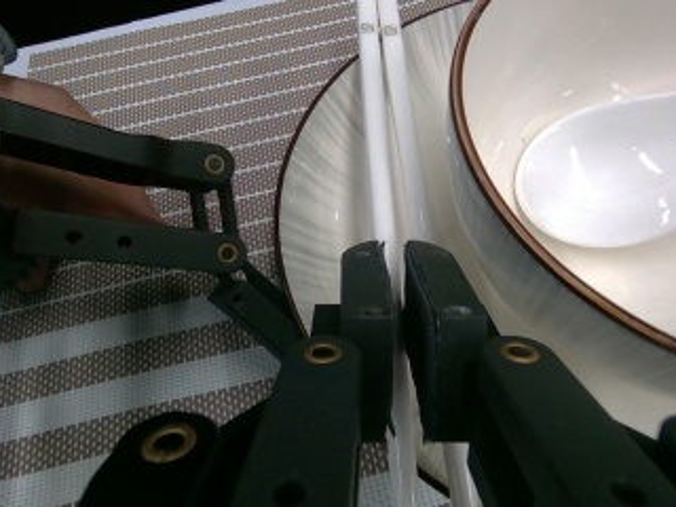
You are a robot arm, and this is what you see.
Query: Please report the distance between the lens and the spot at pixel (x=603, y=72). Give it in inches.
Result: The depth is 5.2 inches.
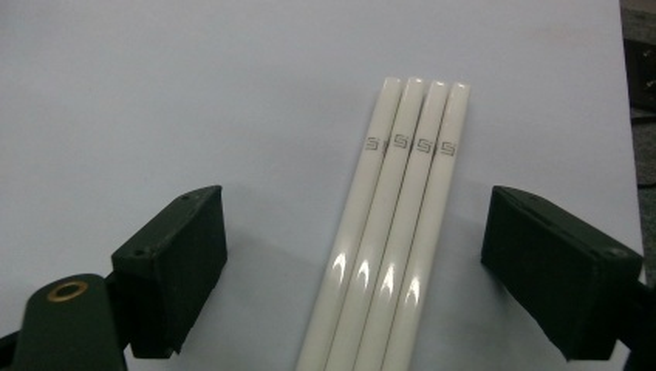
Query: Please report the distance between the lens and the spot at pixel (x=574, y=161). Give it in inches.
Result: The depth is 4.6 inches.
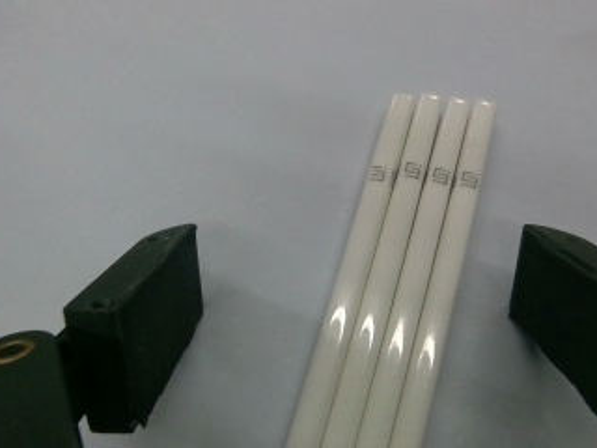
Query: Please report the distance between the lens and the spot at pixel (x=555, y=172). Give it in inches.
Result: The depth is 4.6 inches.
